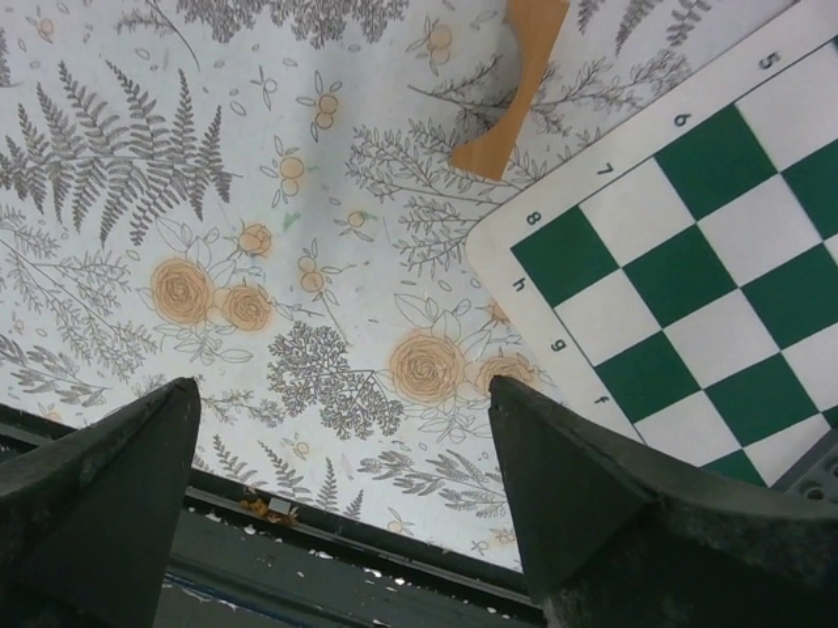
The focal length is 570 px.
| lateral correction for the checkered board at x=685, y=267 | right |
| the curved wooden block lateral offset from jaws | right by 6.5 centimeters |
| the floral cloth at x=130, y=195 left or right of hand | left |
